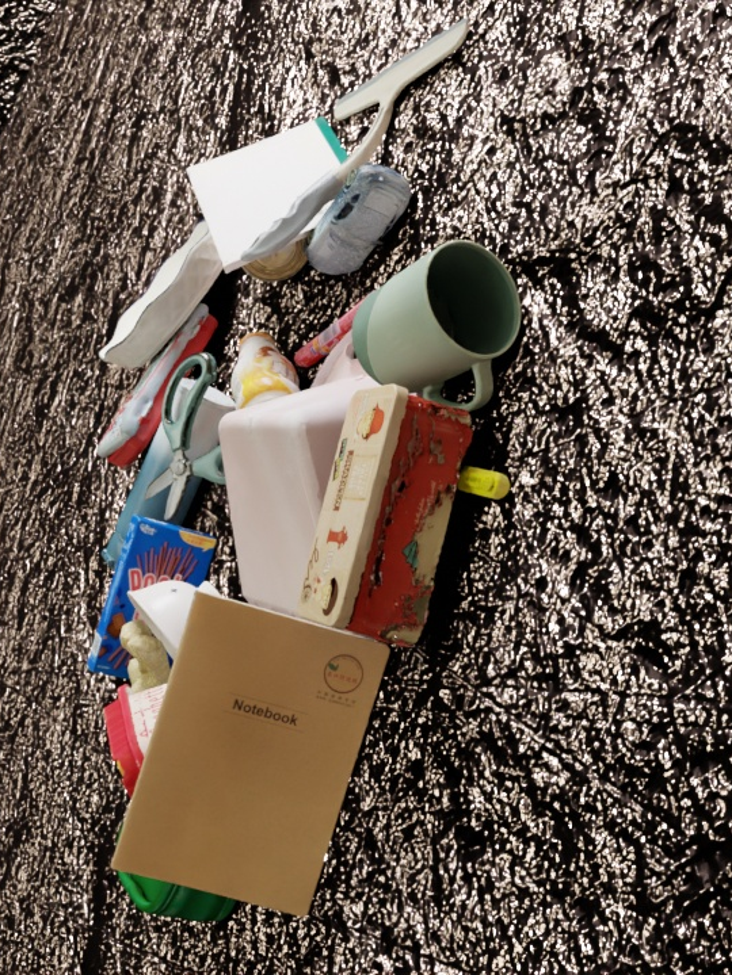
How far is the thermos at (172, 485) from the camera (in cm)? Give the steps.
Edge pixels: (193, 369), (112, 563)
Physical size parallel to the image plane ≈ 22.0 cm
Size in the image = √((193 - 112)² + (563 - 369)²) = 210 px
Focal length ≈ 1240 px
Distance from the camera = focal length · physical size / size in the image = 1240 · 22.0 / 210 = 129.9 cm
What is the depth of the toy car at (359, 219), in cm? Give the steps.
Edge pixels: (395, 170), (317, 269)
Physical size parallel to the image plane ≈ 10.9 cm
Size in the image = √((395 - 317)² + (269 - 170)²) = 126 px
Distance from the camera = focal length · physical size / size in the image = 1240 · 10.9 / 126 = 107.3 cm
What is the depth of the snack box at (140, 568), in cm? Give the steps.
Edge pixels: (174, 524), (125, 678)
Physical size parallel to the image plane ≈ 15.9 cm
Size in the image = √((174 - 125)² + (678 - 524)²) = 162 px
Distance from the camera = focal length · physical size / size in the image = 1240 · 15.9 / 162 = 121.7 cm
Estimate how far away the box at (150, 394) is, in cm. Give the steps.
Edge pixels: (204, 305), (112, 464)
Physical size parallel to the image plane ≈ 19.9 cm
Size in the image = √((204 - 112)² + (464 - 305)²) = 184 px
Distance from the camera = focal length · physical size / size in the image = 1240 · 19.9 / 184 = 134.1 cm
